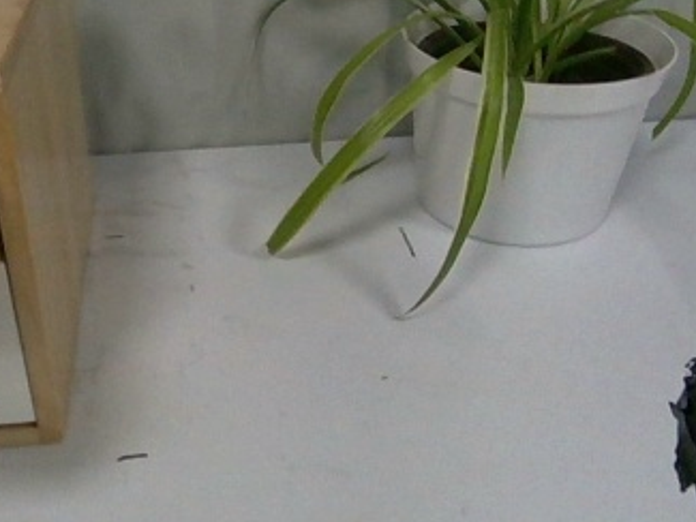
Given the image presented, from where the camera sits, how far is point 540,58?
640mm

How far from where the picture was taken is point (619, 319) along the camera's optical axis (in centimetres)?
59.0

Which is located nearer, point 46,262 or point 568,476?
point 46,262

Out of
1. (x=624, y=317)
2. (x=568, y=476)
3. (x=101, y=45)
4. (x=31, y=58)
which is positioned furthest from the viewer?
(x=101, y=45)

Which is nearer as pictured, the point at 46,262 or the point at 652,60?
the point at 46,262

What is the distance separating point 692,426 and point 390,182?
629 mm

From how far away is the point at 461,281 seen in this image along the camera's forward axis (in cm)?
61.5

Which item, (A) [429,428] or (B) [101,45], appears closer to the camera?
(A) [429,428]

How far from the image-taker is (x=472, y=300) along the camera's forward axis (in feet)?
1.96

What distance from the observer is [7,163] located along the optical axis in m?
0.35

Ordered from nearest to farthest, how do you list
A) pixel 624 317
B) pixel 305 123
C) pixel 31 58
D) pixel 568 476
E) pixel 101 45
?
1. pixel 31 58
2. pixel 568 476
3. pixel 624 317
4. pixel 101 45
5. pixel 305 123

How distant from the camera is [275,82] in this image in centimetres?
73.3

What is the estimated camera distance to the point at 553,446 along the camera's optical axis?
1.610 feet

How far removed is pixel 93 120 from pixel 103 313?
0.23 meters

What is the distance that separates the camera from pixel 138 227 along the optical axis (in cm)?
65.0

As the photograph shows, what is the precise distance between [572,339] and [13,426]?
34.7cm

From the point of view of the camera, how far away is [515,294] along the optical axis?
607mm

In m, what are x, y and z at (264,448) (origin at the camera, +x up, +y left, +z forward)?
(-0.102, 0.047, 0.472)

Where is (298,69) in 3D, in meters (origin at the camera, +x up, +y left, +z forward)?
(0.166, 0.043, 0.731)

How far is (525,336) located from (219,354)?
0.643 ft

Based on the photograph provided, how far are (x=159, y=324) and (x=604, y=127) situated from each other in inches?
12.90

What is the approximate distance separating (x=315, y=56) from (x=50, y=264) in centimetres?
36.5

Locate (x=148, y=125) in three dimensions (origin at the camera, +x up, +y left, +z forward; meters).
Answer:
(0.120, 0.176, 0.735)
